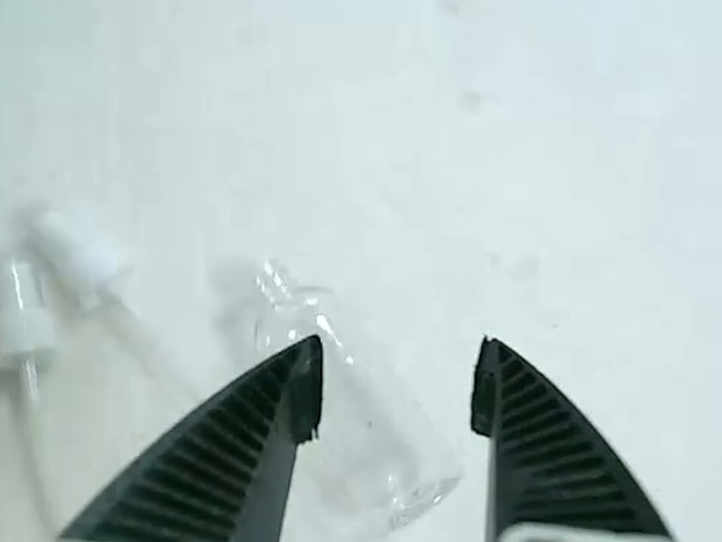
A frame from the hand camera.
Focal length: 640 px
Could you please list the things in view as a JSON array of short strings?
["clear bottle", "white pump or spray top with tube", "white pump or spray top with tube", "black ribbed gripper fingers", "white surface"]
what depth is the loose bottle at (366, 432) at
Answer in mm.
Its depth is about 305 mm.
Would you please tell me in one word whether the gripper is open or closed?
Open
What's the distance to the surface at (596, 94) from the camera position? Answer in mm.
Maybe 407 mm.
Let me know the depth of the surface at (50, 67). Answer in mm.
Close to 329 mm.
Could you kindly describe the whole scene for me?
A clear, empty-looking bottle without a top lies on its side on a white surface, partly behind the left finger of a black ribbed gripper. Two white pump or spray tops with thin tubes lie at the left edge of the view. The rest of the surface is mostly bare, with a few faint marks.
